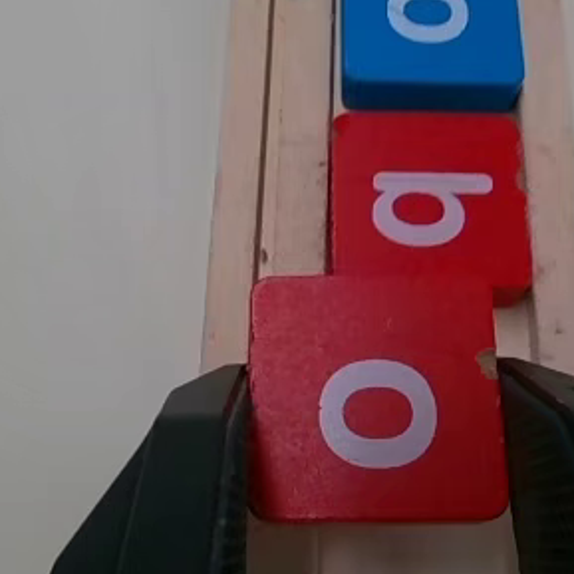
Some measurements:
How far does the camera sit from the red block located at (374,394)?
Answer: The camera is separated from the red block located at (374,394) by 9.2 centimetres.
Give me the width of the red block located at (374,394), please.
Answer: The real-world width of the red block located at (374,394) is close to 2.9 centimetres.
